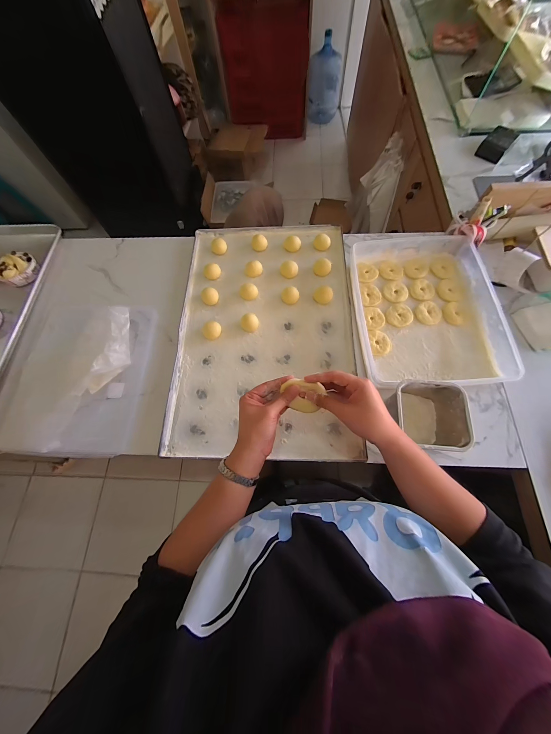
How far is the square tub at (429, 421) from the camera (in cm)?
46.3
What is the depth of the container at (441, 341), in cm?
56.5
